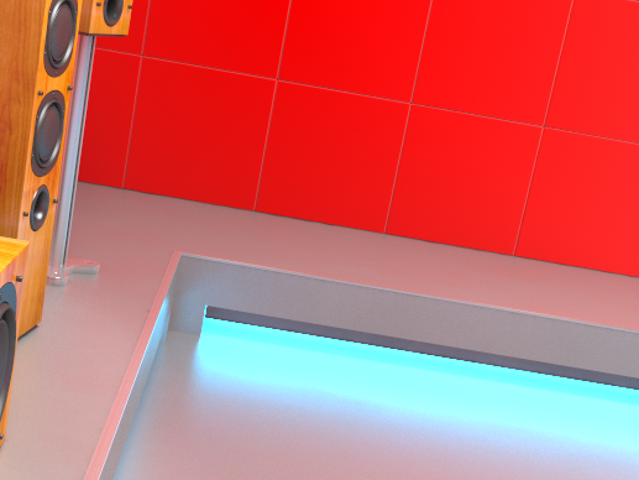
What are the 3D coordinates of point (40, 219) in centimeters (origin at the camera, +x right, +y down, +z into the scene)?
(-60, -4, 233)

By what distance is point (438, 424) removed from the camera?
3.04m

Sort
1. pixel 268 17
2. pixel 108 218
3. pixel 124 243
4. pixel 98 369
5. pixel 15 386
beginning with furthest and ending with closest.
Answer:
pixel 268 17, pixel 108 218, pixel 124 243, pixel 98 369, pixel 15 386

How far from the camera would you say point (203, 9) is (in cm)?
395

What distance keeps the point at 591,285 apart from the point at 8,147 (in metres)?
2.41

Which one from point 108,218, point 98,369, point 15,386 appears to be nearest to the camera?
point 15,386

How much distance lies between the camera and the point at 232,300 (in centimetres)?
337

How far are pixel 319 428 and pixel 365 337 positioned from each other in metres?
0.80

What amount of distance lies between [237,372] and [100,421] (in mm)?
1117

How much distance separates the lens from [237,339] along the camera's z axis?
11.2 ft

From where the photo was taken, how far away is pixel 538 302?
356cm

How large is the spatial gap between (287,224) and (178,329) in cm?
78

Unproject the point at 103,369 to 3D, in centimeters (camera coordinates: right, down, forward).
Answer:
(-46, 27, 229)

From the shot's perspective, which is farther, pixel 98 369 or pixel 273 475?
pixel 273 475

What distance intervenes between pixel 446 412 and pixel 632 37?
1.69m

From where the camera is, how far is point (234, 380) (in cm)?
307

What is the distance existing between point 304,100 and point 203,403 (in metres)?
1.52

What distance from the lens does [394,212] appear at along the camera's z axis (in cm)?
414

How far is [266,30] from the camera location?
3.97 m

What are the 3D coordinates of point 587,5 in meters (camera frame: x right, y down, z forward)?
(0.96, -0.84, 4.00)

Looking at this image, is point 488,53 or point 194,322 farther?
point 488,53

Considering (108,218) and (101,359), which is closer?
(101,359)

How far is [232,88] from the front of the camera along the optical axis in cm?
402
